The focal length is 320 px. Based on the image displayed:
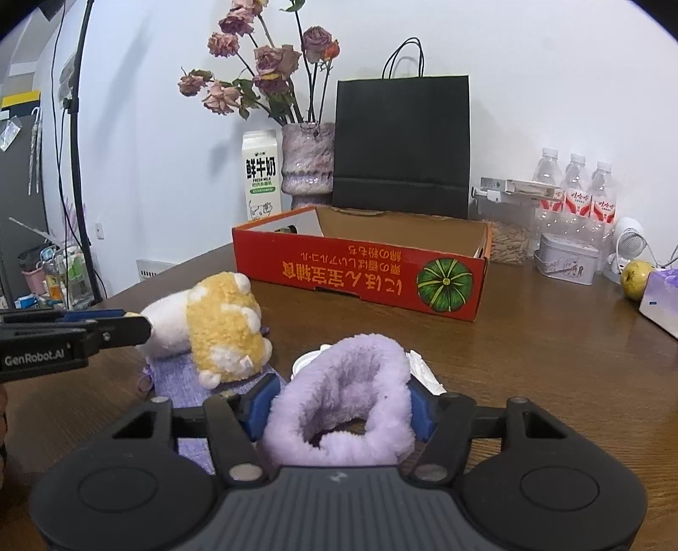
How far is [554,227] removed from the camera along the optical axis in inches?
18.84

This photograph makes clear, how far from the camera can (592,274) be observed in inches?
16.18

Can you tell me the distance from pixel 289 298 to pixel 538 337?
286mm

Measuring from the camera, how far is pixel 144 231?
1054mm

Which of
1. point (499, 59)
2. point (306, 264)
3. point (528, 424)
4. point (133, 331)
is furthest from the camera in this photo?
point (499, 59)

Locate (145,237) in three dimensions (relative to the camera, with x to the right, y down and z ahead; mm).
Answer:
(-776, -273, 1062)

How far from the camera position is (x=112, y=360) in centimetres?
25.0

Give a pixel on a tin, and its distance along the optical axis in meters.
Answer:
[568,258], 0.419 meters

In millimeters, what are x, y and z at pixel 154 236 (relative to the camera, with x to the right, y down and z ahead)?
(-709, -268, 1033)

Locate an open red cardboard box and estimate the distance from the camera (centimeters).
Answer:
(360, 271), 34.5 centimeters

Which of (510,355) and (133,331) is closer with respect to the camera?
(133,331)

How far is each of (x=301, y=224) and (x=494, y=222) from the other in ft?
1.126

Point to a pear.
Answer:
(636,273)

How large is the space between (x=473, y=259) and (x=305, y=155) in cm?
41.5

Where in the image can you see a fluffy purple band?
[339,382]

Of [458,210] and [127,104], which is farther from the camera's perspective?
[127,104]

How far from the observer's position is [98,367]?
0.237 meters

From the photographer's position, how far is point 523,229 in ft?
1.526

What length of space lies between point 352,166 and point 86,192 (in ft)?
5.057

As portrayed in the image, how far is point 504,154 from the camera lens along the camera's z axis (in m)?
0.512

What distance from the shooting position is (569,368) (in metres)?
0.231
